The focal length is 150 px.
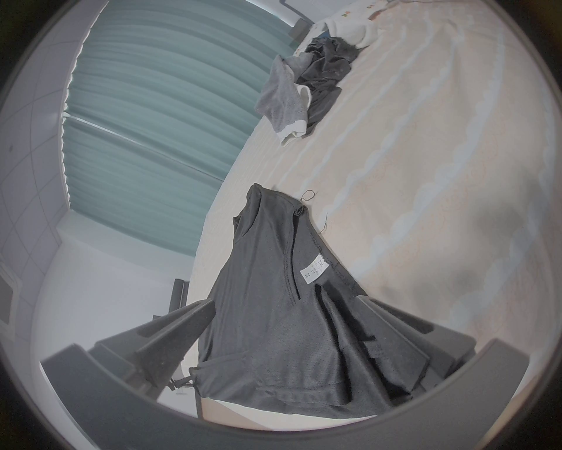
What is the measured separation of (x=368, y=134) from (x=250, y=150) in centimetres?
70.9

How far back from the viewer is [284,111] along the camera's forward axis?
12.49 inches

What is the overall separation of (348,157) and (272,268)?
190 mm

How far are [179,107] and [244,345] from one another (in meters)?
1.792

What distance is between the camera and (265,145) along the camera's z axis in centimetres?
53.4

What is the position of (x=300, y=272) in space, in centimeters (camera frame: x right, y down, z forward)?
(2.5, 5.9, 18.2)

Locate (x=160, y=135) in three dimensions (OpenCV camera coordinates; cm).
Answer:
(-123.4, -91.5, 116.2)

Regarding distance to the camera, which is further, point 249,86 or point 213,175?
point 213,175

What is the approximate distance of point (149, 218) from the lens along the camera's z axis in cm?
180.6

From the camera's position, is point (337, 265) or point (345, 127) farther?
point (345, 127)

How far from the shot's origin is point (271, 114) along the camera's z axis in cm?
35.6

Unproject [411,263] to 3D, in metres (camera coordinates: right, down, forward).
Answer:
(0.096, 0.028, 0.088)

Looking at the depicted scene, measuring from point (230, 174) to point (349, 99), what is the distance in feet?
3.368

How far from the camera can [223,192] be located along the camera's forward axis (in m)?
1.045

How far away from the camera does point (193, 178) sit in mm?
1609

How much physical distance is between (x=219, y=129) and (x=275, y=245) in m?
1.576

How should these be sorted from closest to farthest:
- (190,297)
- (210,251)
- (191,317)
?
(191,317)
(210,251)
(190,297)

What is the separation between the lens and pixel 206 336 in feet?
1.182

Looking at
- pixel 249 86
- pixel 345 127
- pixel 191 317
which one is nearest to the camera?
pixel 191 317

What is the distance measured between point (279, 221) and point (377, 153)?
0.565ft

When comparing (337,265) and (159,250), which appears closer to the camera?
(337,265)

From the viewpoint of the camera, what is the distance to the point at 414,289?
8.1cm

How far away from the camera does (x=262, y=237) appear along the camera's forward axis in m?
0.282
